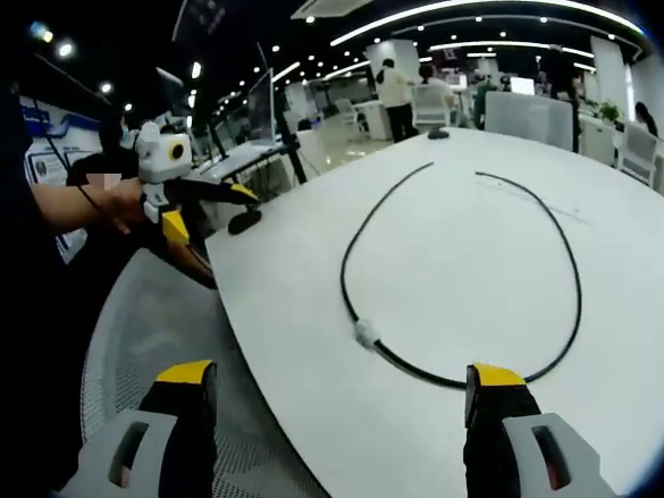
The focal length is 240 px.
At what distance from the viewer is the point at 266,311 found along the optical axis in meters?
0.330

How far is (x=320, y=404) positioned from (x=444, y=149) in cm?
81.1

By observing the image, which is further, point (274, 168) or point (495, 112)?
point (274, 168)

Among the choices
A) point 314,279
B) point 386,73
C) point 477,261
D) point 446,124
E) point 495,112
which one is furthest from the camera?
point 386,73

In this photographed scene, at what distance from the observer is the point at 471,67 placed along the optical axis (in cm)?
275.4

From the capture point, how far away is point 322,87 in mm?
5117

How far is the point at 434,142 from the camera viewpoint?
2.623 feet

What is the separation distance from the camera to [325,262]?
385 millimetres

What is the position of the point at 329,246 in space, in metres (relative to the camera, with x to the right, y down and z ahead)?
(-0.004, -0.004, 0.418)

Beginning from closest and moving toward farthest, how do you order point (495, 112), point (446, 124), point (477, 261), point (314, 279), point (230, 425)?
point (230, 425), point (477, 261), point (314, 279), point (495, 112), point (446, 124)

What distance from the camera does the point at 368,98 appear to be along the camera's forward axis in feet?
16.800

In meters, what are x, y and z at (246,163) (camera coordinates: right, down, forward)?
(-0.240, -0.241, 0.620)

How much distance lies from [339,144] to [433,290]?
193.87 inches

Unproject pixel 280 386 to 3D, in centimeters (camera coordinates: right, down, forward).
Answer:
(-5.5, 14.9, 22.6)

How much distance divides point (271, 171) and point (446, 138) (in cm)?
177.1

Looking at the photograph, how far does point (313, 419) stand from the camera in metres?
0.188

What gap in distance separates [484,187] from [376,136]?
427.6cm

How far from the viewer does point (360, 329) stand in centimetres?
25.4

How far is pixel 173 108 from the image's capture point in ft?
3.160

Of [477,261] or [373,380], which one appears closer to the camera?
[373,380]

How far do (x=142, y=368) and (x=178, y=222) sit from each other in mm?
166

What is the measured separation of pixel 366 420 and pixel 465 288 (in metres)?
0.192

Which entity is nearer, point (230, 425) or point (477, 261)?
point (230, 425)
